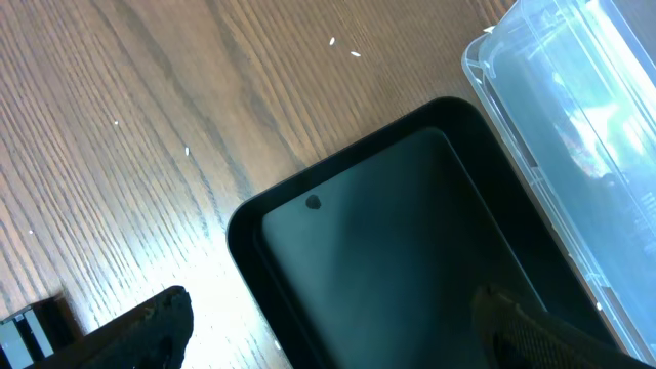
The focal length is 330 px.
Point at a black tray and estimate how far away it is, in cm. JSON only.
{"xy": [370, 242], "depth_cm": 25.3}
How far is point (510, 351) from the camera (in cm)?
7.2
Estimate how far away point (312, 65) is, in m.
0.27
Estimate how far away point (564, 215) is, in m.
0.26
